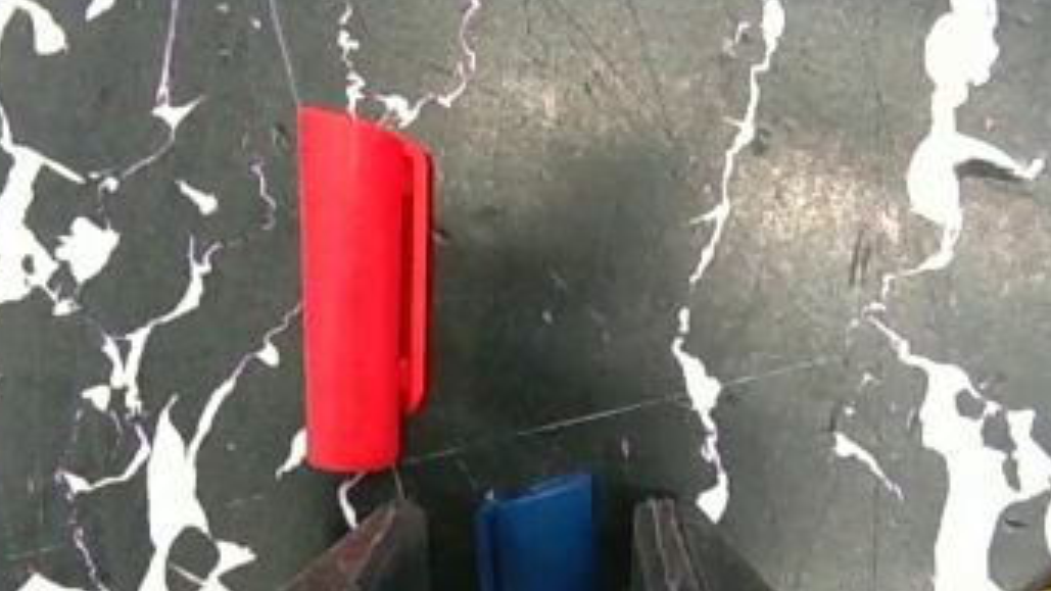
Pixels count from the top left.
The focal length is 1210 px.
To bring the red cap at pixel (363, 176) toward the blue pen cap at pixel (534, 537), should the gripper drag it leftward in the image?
No.
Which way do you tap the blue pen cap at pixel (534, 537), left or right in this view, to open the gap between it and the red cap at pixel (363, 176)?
Right.
